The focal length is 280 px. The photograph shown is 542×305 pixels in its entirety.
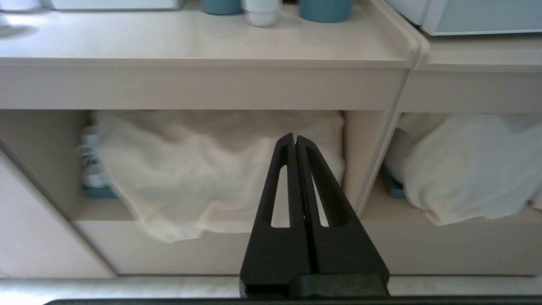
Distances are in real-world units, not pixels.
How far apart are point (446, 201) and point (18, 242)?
1.28 meters

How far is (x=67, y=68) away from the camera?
17.97 inches

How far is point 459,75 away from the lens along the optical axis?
0.47 m

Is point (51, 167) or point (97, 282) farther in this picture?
point (97, 282)

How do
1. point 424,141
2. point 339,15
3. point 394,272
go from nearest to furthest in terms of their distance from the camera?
1. point 339,15
2. point 424,141
3. point 394,272

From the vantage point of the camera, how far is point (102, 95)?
49.4 centimetres

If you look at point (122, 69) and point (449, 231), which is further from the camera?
point (449, 231)

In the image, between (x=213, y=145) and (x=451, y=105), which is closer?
(x=451, y=105)

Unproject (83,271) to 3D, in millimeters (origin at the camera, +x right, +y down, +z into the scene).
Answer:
(-675, 419, 981)

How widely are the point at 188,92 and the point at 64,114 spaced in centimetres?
50.0

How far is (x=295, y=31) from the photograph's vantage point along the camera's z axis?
1.773 ft

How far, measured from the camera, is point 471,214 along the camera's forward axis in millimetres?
803

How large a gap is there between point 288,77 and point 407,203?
60.7 cm

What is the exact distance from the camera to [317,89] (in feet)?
1.61

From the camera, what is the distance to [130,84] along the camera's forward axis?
479mm

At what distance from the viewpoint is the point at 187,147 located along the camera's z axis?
741 mm

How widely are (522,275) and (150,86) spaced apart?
145.9 cm

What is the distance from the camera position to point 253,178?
75.7 centimetres

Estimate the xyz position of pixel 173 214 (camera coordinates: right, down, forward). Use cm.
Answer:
(-28.3, 17.1, 79.5)

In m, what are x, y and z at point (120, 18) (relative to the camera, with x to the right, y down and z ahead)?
(-0.321, -0.291, 0.585)

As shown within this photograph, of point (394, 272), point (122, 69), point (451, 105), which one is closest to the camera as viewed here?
point (122, 69)

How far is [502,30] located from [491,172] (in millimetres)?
414

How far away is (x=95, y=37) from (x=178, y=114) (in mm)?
312
